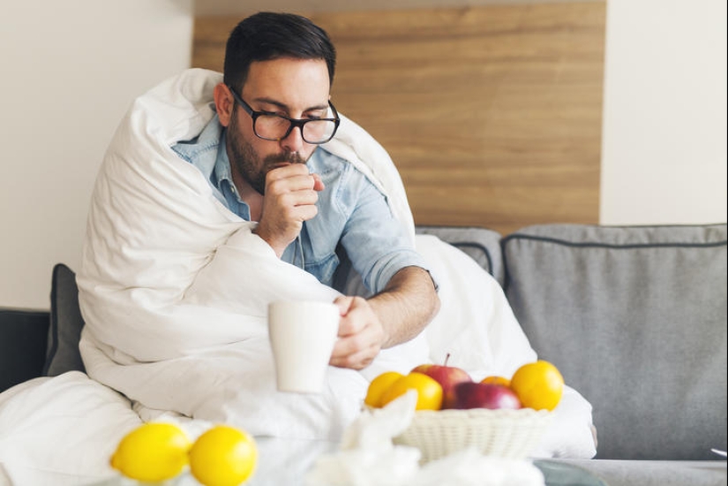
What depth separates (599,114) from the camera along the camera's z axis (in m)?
2.26

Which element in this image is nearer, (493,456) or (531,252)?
(493,456)

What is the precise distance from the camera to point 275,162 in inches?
62.9

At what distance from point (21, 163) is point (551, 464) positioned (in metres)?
1.51

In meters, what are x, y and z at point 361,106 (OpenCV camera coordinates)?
(-0.01, -0.39, 2.40)

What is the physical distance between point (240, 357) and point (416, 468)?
0.64 meters

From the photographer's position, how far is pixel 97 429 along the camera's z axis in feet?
4.03

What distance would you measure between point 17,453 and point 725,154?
73.3 inches

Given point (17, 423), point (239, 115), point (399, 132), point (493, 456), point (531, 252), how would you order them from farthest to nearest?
1. point (399, 132)
2. point (531, 252)
3. point (239, 115)
4. point (17, 423)
5. point (493, 456)

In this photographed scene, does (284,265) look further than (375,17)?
No

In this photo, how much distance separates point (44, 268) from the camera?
2102 millimetres

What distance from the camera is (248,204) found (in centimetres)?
169

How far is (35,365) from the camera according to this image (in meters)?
1.69

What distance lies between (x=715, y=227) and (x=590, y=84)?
1.74ft

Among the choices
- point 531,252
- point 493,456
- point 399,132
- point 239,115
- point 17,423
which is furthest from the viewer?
point 399,132

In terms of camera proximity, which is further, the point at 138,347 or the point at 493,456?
the point at 138,347

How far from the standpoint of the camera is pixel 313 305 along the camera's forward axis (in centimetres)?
84

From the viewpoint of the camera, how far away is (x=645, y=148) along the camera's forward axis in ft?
7.35

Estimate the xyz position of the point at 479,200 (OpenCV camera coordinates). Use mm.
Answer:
(322, -119, 2320)

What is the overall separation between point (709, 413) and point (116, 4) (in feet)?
5.96

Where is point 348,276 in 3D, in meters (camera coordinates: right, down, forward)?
(-0.03, 0.07, 1.70)

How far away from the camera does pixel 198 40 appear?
256 centimetres

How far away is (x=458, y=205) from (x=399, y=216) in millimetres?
666
